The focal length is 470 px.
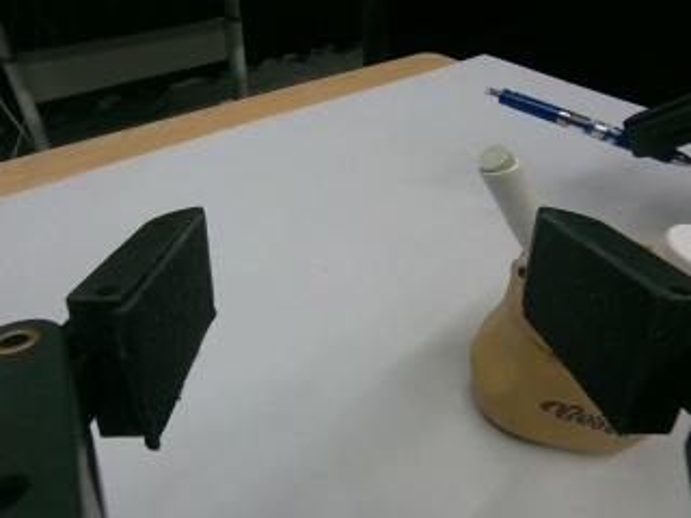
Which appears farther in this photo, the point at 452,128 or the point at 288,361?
the point at 452,128

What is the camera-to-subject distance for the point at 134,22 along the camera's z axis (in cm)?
188.9

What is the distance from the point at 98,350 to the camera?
0.236 feet

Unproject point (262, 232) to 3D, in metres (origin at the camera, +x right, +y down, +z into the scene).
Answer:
(-0.059, -0.019, 0.331)

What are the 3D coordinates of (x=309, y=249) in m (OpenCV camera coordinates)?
(-0.024, -0.007, 0.319)

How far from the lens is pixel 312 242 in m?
0.325

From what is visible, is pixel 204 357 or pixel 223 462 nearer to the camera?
pixel 223 462

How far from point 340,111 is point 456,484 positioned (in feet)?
1.282

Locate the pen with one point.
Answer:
(553, 111)

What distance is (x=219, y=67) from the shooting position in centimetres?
224.1

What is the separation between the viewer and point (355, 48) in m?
2.692

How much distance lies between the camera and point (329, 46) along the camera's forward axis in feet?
8.591

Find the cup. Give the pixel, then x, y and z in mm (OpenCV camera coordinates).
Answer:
(551, 378), at (82, 48, 187)

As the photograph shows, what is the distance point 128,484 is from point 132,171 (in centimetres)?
26.9

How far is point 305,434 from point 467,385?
0.086 m

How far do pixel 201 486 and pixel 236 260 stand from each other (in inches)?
5.81

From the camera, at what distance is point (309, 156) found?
0.416 meters

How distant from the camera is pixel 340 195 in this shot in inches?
14.63

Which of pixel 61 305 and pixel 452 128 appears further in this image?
pixel 452 128
